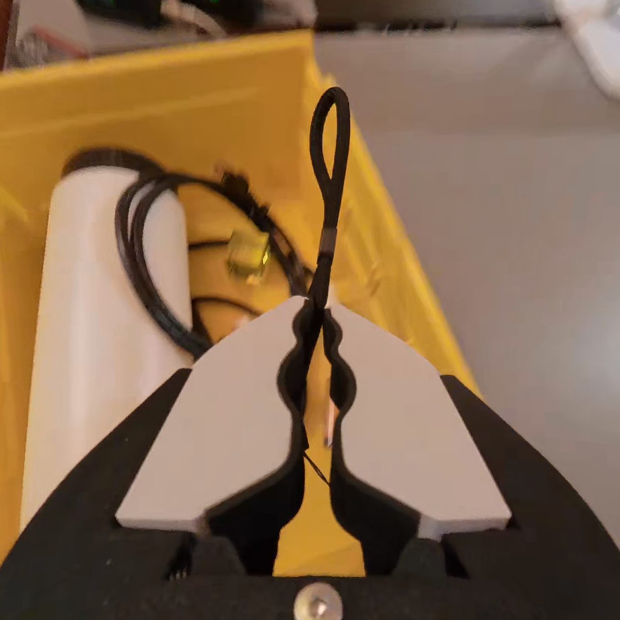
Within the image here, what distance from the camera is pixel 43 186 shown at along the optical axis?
26.8 centimetres

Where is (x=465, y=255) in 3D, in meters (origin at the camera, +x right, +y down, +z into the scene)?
(0.124, -0.041, 0.316)

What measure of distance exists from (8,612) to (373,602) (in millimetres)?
48

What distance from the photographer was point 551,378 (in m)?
0.278

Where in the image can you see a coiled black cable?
[136, 253]

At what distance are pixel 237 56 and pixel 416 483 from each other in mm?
249

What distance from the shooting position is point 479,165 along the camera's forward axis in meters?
0.355

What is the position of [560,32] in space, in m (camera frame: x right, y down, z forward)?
(0.267, -0.291, 0.436)

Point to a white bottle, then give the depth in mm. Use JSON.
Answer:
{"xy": [94, 322], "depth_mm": 194}

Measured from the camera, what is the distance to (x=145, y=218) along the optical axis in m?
0.212

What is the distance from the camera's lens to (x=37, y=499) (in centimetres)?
16.3

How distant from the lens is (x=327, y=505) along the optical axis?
23.3 centimetres

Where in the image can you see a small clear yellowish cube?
[248, 261]

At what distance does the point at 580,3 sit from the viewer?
450 mm

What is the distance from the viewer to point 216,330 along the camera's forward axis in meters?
0.275

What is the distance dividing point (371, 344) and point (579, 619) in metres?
0.066
